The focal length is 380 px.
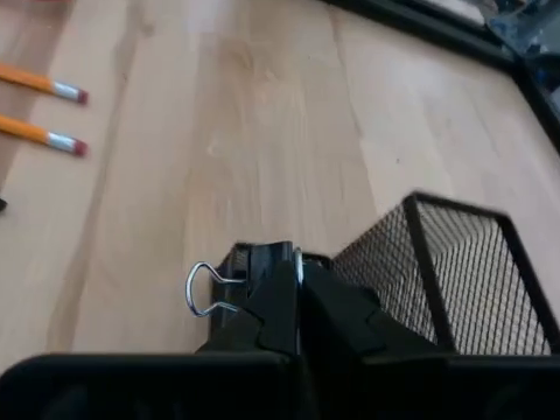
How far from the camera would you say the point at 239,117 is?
27.7 cm

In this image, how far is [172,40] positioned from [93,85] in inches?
3.29

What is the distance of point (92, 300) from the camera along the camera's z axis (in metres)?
0.171

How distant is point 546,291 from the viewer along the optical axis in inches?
12.63

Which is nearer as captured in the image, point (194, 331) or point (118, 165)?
point (194, 331)

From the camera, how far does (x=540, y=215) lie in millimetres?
380

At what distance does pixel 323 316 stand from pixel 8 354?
0.479 ft

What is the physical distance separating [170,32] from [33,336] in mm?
242

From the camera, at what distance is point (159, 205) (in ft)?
0.692

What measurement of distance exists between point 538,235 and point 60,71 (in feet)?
1.363

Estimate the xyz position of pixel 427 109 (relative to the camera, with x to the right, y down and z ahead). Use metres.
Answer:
(0.152, -0.105, 0.398)

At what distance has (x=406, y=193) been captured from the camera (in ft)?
1.027

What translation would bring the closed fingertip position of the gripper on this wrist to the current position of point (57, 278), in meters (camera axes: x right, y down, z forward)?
(-0.108, 0.013, 0.060)

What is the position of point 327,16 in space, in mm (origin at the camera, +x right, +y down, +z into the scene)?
(51, -211, 413)

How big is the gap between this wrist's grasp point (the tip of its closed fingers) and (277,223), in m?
0.131

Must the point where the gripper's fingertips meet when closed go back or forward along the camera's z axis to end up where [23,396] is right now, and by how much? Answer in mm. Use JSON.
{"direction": "back", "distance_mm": 76}

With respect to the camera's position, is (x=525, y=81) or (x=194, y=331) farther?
(x=525, y=81)

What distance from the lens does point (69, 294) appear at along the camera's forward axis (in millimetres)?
168

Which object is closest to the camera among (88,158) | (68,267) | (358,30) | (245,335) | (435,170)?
(245,335)

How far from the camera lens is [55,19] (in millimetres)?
250

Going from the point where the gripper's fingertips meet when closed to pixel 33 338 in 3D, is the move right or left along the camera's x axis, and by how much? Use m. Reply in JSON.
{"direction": "left", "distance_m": 0.109}

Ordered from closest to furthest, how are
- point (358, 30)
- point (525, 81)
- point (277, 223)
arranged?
1. point (277, 223)
2. point (358, 30)
3. point (525, 81)

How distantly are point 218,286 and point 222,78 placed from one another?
17.7 cm

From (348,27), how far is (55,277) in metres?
0.388

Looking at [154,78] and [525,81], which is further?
[525,81]

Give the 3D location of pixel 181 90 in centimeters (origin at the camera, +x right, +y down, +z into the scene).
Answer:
(-7.1, -8.6, 26.6)

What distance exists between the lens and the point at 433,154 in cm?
35.8
